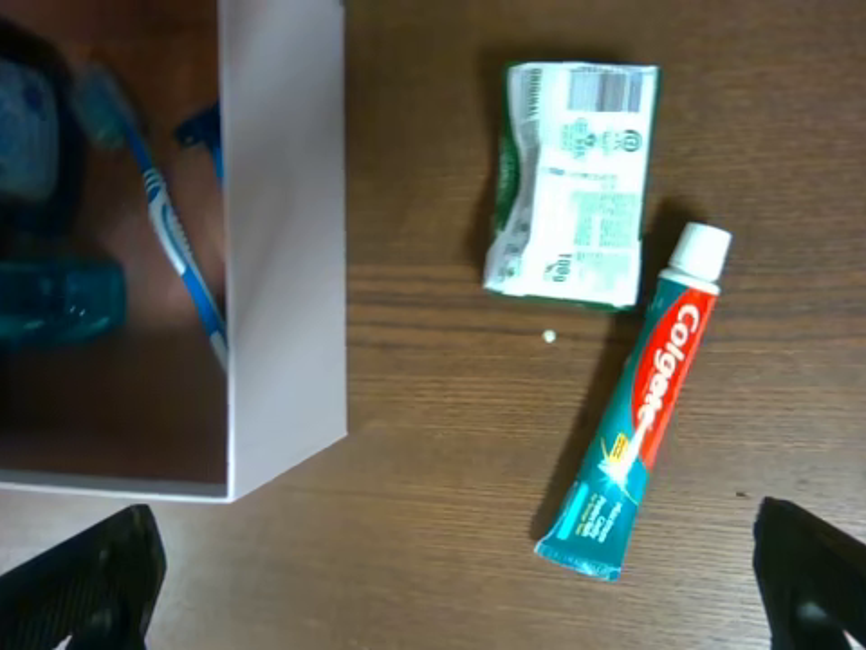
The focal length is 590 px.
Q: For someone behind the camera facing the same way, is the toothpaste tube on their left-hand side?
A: no
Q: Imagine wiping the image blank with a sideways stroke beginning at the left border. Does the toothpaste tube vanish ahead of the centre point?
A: no
